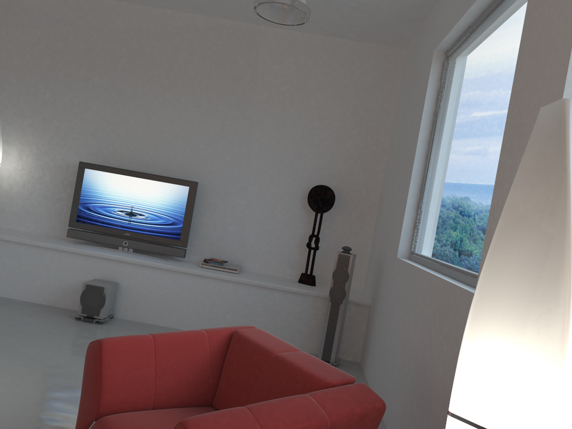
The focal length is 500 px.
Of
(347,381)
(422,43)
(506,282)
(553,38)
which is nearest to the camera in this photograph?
(506,282)

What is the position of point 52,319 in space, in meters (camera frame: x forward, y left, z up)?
(4.78, 2.25, -1.02)

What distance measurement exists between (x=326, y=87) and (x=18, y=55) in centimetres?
365

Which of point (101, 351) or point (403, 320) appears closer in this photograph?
point (101, 351)

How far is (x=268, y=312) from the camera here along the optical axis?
519cm

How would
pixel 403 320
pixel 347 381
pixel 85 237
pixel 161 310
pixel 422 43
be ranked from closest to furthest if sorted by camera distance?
pixel 347 381 < pixel 403 320 < pixel 422 43 < pixel 161 310 < pixel 85 237

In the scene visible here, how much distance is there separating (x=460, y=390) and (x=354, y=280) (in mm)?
4696

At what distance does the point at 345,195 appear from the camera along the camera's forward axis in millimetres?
5764

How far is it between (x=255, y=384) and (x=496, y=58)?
238 cm

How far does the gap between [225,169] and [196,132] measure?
0.55m

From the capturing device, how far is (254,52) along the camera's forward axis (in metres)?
5.78

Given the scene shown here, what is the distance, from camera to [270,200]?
578 centimetres

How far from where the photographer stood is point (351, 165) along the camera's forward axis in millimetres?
5758

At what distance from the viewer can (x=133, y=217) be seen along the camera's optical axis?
5581mm

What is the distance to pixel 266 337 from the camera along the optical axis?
2.69 metres

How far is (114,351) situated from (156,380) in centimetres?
26

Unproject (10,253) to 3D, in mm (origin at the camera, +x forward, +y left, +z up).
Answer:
(5253, 2917, -418)

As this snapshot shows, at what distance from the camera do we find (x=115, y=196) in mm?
5581

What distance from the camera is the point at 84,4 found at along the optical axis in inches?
229

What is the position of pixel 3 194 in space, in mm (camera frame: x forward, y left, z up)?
(5858, 3346, 234)

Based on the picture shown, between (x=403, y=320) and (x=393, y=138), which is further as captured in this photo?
(x=393, y=138)

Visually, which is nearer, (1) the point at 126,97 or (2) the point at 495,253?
(2) the point at 495,253

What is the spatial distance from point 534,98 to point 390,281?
2864 mm
